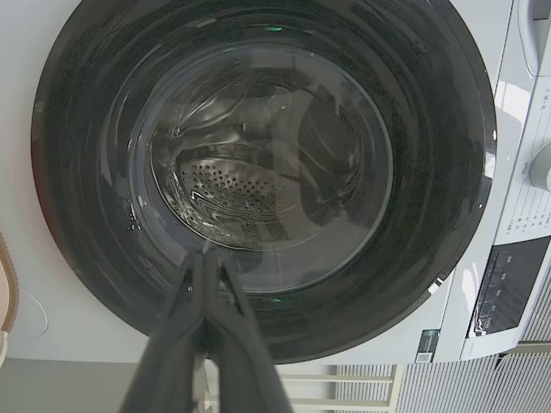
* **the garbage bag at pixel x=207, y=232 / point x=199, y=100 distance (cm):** not in frame
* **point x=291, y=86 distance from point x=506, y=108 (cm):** 19.5
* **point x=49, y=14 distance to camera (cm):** 29.3
